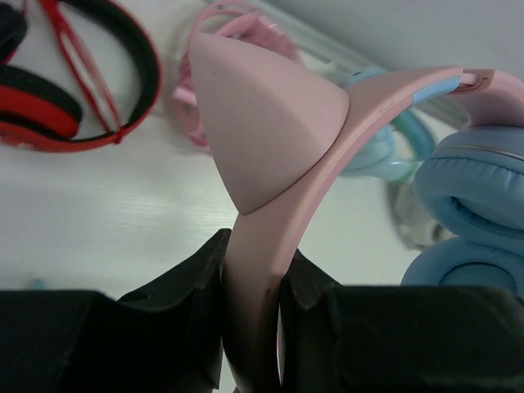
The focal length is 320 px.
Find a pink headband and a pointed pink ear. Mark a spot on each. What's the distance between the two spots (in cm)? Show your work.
Pink headband: at (284, 130), depth ≈ 8.2 cm
Pointed pink ear: at (273, 116), depth ≈ 8.2 cm
Offset across the image ≈ 0.5 cm
Depth offset = 8.2 − 8.2 = 0.0 cm
Straight-line distance = √(offset across the image² + depth offset²) = √(0.5² + 0.0²) = 0.5 cm
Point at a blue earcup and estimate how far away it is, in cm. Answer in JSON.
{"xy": [457, 261], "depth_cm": 18.6}
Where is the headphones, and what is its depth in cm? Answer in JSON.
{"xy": [41, 118], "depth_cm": 27.0}
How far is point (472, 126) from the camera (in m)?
0.14
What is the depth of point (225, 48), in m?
0.09
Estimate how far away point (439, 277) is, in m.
0.19
